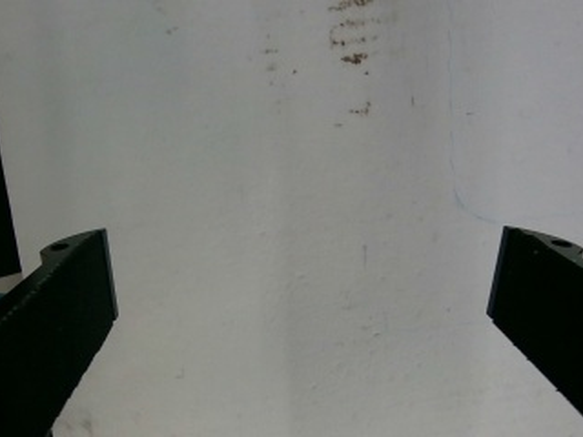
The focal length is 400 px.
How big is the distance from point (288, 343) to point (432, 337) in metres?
0.103

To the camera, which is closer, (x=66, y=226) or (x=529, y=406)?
(x=66, y=226)

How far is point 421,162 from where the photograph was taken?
27.2 centimetres

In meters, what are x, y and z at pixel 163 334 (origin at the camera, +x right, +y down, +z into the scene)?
(-0.090, 0.081, 0.270)

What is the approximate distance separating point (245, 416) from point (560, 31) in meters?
0.335

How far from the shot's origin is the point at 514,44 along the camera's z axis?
0.267 meters

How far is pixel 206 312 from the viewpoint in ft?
0.889

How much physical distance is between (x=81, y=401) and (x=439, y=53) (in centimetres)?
34.3

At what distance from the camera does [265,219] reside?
0.266 m

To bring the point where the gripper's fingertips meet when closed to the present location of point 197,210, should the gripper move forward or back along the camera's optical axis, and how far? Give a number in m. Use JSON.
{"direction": "forward", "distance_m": 0.148}

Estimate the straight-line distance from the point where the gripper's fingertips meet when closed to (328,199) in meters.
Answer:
0.160

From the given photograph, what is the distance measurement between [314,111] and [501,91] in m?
0.124

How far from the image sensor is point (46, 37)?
237 millimetres

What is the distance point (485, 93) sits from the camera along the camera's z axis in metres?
0.270

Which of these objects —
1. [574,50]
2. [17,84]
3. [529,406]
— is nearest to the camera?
[17,84]

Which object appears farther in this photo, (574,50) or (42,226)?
(574,50)

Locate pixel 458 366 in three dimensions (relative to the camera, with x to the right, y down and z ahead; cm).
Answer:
(11.9, 10.7, 29.5)

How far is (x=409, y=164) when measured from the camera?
0.890ft

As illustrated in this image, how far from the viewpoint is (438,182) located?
0.903 feet

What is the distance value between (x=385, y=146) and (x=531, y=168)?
101 millimetres

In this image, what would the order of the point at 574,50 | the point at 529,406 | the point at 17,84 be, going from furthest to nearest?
the point at 529,406
the point at 574,50
the point at 17,84

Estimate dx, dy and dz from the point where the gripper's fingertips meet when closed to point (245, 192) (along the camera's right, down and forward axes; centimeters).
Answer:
(-3.0, -2.6, 15.0)

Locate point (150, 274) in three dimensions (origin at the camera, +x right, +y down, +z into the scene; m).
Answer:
(-0.097, 0.038, 0.263)

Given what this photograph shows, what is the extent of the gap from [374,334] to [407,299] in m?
0.034

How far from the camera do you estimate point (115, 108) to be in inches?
9.72

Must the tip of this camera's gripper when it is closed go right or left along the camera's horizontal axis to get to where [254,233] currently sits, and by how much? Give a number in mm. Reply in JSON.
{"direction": "left", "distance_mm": 25}

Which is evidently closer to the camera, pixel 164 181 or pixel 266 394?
pixel 164 181
